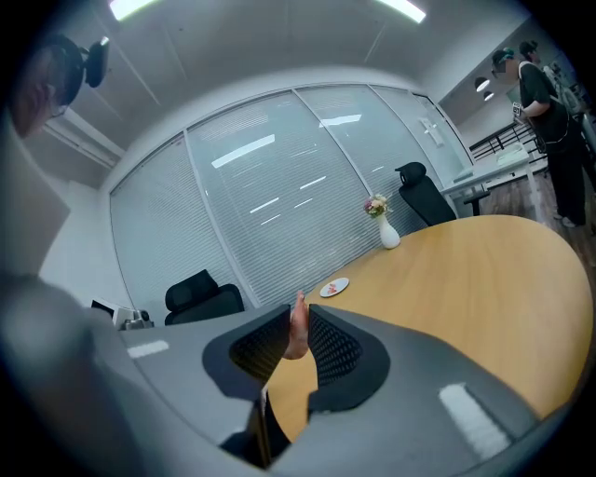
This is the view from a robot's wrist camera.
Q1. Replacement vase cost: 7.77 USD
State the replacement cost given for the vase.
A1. The replacement cost given for the vase is 7.77 USD.

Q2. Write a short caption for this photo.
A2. A gripper reaches over a wooden table in a bright office.

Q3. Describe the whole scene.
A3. A wide-angle camera on a gripper looks across a wooden table in an office with large glass panels and blinds. Black chairs stand around the room, and a small plate and a white vase sit on the table. People in dark clothing stand at the upper right, and part of another person's face shows at the upper left.

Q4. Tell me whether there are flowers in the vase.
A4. Yes, there are.

Q5. Report the depth value at the point at (298, 325). Answer in cm.
A5. Depth: 10.7cm.

